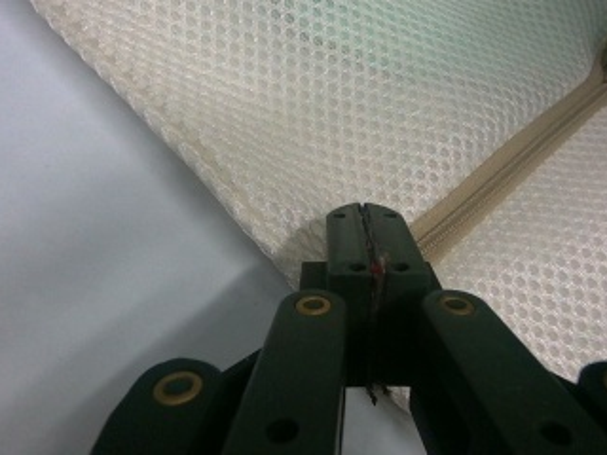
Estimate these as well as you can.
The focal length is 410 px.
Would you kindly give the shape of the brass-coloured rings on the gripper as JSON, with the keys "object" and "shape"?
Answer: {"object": "brass-coloured rings", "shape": "round"}
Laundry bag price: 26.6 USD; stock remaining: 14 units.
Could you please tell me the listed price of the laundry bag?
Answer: 26.6 USD
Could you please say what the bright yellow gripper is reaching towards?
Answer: The gripper is actually dark green or black, not yellow; it's reaching towards the mesh fabric.
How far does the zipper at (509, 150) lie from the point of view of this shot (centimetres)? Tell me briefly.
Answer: Maybe 14.0cm.
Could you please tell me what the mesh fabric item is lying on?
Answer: The mesh fabric item is lying on a plain, pale greyish surface.
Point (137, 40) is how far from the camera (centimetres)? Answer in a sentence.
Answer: It's roughly 12.3cm from the lens.
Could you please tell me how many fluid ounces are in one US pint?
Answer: There are 16 US fluid ounces in one US pint.
